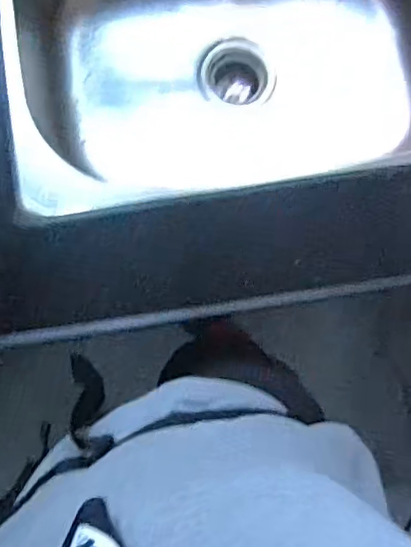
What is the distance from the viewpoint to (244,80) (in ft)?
2.78

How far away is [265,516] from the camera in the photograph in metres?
0.25

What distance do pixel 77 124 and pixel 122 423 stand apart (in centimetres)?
46.5

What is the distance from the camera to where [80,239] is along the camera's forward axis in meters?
0.58

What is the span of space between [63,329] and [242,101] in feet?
1.53

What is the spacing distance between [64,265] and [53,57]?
1.109 ft

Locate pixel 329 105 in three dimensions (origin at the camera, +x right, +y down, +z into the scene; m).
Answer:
(0.200, -0.273, 0.899)

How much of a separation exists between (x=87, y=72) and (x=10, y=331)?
0.41 m

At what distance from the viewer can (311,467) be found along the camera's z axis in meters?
0.34

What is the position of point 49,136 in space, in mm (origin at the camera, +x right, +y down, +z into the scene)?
(-205, -182, 755)

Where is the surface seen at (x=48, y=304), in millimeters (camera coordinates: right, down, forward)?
(-154, 30, 577)

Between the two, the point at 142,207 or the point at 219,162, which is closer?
the point at 142,207

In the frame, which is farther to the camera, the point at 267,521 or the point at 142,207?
the point at 142,207

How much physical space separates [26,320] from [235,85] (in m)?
0.48

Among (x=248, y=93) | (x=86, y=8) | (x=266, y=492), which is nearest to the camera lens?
(x=266, y=492)

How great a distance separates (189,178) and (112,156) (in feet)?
0.39

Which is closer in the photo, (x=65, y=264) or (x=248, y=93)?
(x=65, y=264)

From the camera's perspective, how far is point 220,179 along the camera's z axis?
2.796 ft

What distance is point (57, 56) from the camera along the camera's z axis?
29.91 inches

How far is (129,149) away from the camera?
80.1cm

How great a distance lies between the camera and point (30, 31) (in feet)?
2.33

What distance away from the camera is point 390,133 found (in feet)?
2.79

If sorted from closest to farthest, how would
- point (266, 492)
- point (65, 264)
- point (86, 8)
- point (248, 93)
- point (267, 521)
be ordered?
point (267, 521) < point (266, 492) < point (65, 264) < point (86, 8) < point (248, 93)
